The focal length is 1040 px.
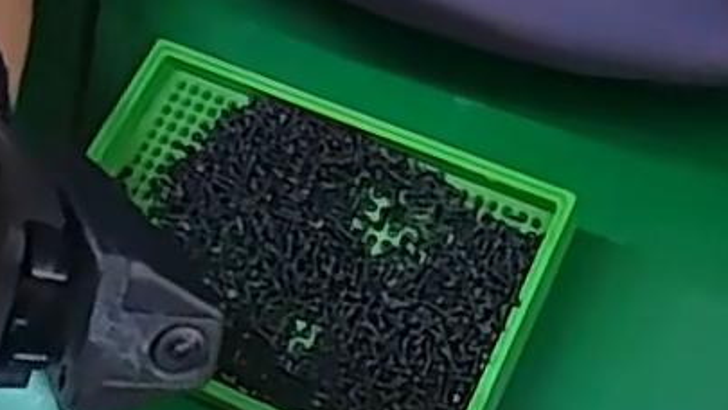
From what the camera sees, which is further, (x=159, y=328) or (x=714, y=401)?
(x=714, y=401)

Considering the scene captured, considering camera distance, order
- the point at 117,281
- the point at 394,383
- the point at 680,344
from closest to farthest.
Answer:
the point at 117,281, the point at 394,383, the point at 680,344

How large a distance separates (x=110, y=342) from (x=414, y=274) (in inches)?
4.40

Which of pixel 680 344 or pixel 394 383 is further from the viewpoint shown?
pixel 680 344

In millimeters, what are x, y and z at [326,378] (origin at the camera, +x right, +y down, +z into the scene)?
(-10, 47, 279)

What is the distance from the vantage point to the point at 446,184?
0.978ft

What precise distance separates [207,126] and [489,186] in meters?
0.088

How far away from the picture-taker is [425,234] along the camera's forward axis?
0.962 feet

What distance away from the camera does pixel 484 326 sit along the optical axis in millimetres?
273

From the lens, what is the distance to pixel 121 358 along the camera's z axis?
195 millimetres

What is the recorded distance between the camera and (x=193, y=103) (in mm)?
324

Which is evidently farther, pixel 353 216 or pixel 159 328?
pixel 353 216

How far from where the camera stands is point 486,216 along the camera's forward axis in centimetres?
29.4

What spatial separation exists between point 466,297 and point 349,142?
60mm

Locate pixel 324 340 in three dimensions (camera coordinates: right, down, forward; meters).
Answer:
(-0.011, 0.037, 0.282)

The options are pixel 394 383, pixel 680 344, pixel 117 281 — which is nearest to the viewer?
pixel 117 281

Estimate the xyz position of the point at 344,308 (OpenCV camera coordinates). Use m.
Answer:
(-0.005, 0.028, 0.284)

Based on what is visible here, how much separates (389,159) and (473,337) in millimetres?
61

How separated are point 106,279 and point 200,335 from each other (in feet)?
0.074

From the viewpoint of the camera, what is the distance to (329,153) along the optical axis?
30.4 centimetres

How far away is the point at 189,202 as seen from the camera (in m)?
0.305

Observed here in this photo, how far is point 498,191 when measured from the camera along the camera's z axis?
293 millimetres

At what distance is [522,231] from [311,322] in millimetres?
64
